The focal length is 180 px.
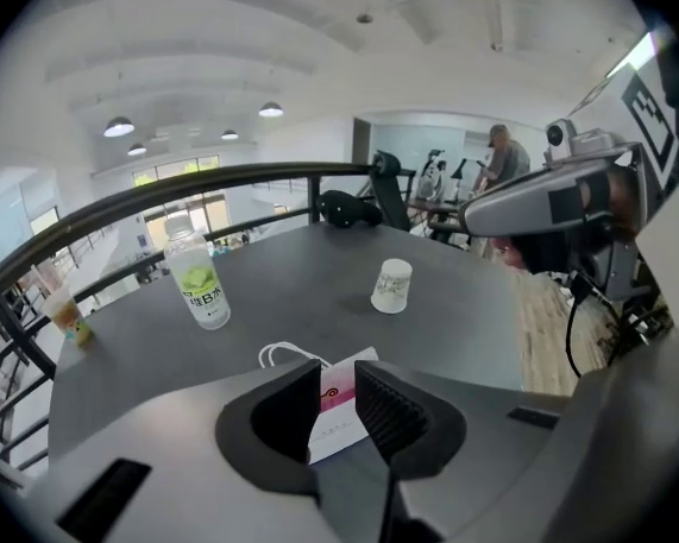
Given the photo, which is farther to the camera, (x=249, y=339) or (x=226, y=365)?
(x=249, y=339)

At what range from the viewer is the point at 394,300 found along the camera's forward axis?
32.2 centimetres

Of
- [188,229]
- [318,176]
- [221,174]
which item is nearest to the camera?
[188,229]

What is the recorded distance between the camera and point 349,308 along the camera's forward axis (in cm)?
34.4

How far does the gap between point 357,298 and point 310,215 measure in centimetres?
67.5

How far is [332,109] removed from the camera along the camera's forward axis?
3.621 metres

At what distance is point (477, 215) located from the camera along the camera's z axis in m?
0.095

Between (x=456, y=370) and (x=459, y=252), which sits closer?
(x=456, y=370)

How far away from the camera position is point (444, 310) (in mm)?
336

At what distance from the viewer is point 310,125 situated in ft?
13.671

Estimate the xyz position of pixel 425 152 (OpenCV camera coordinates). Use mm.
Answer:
(2417, -3371, 4298)

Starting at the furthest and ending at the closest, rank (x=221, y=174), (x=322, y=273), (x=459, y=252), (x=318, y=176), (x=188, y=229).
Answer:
(x=318, y=176) → (x=459, y=252) → (x=221, y=174) → (x=322, y=273) → (x=188, y=229)

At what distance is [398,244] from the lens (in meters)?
0.626

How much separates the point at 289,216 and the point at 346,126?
4.483 metres

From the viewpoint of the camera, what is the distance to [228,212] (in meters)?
6.051

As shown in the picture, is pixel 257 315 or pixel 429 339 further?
pixel 257 315

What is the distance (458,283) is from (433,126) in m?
5.789

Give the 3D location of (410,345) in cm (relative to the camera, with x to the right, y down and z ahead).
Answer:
(11.6, 12.0, 27.0)

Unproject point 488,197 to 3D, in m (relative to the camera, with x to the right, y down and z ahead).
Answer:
(0.094, -0.047, 0.091)

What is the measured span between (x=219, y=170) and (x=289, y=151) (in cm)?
558.6

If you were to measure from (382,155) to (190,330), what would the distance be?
1.210 m

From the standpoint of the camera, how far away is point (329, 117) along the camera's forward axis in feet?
12.585

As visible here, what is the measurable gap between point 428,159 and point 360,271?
1827mm
